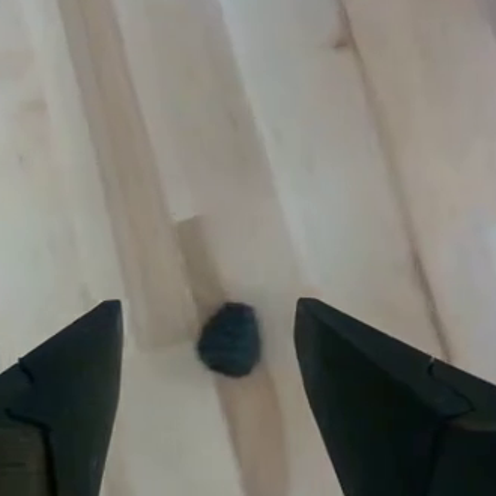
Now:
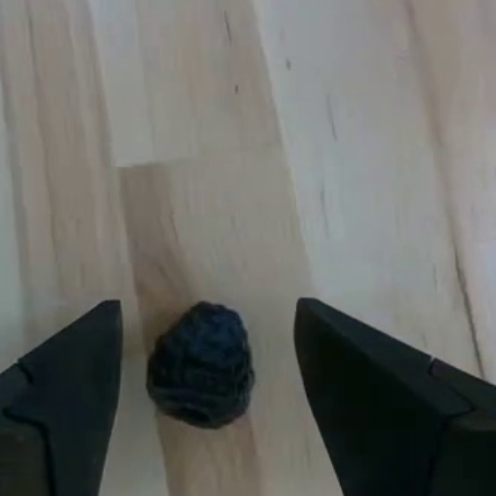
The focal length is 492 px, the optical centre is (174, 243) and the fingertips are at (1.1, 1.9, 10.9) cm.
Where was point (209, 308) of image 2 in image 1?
[233, 306]
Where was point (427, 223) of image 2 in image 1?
[388, 229]
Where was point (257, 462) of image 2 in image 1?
[276, 397]
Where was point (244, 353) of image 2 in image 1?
[259, 331]
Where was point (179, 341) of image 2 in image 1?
[216, 329]
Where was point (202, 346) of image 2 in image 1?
[230, 330]
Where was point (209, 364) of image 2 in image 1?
[236, 340]
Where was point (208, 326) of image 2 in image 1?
[233, 317]
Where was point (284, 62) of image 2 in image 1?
[274, 132]
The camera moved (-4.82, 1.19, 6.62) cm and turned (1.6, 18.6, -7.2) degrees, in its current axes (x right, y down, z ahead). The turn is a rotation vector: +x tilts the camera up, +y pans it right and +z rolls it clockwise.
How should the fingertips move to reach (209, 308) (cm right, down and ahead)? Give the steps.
In image 1: (233, 306)
Lens distortion: small
With the camera's turn undone = (233, 306) rotated by (-1.6, -18.6, 7.2) degrees = (62, 318)
Disparity in x = 62 - 209 = -147 px
Pixels from centre = 62 - 174 = -112 px
Depth = (focal length * move right - pixels from centre * move ahead) / disparity = (492 * (-4.82) - (-112) * 6.62) / (-147) = (-2371.44 - (-741.44)) / (-147) = -1630 / (-147) = 11.1 cm
Right of the camera = (x - centre x) * depth / focal length = (209 - 174) * 11.1 / 492 = 0.8 cm
Down from the camera = (y - centre y) * depth / focal length = (308 - 243) * 11.1 / 492 = 1.5 cm
From the fingertips = (right, down, depth) - fingertips = (0.8, 1.5, 11.1) - (1.1, 1.9, 10.9) = (-0.3, -0.4, 0.2) cm
Between the fingers? yes
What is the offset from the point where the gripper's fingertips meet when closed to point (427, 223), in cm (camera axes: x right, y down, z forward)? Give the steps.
In image 1: (388, 229)
Lens distortion: small
With the camera's turn undone = (388, 229) rotated by (-1.6, -18.6, 7.2) degrees = (216, 259)
Disparity in x = 216 - 427 = -211 px
Pixels from centre = 216 - 174 = 42 px
Depth = (focal length * move right - pixels from centre * move ahead) / disparity = (492 * (-4.82) - 42 * 6.62) / (-211) = (-2371.44 - 278.04) / (-211) = -2649.48 / (-211) = 12.6 cm
Right of the camera = (x - centre x) * depth / focal length = (427 - 174) * 12.6 / 492 = 6.5 cm
Down from the camera = (y - centre y) * depth / focal length = (223 - 243) * 12.6 / 492 = -0.5 cm
From the fingertips = (right, down, depth) - fingertips = (6.5, -0.5, 12.6) - (1.1, 1.9, 10.9) = (5.4, -2.4, 1.7) cm
Between the fingers? no
